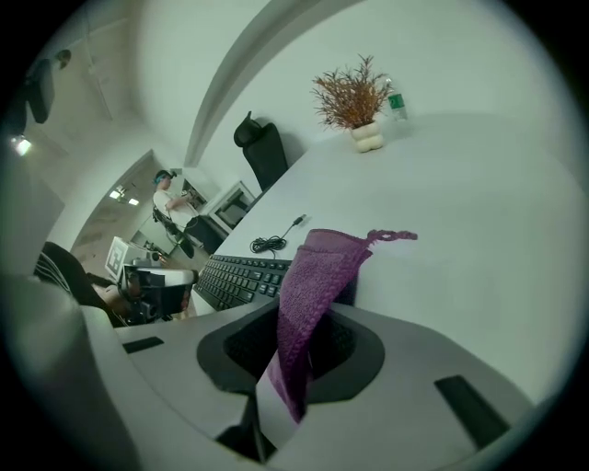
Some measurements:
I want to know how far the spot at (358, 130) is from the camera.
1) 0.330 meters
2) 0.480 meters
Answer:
1)
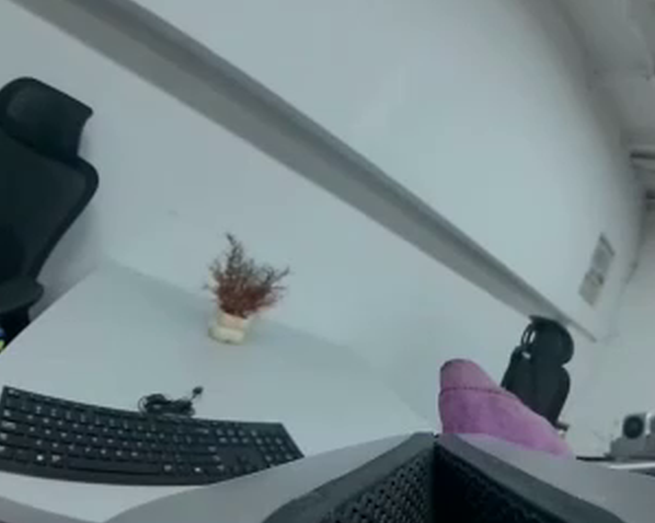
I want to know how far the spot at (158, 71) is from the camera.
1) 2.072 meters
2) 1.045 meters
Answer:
2)
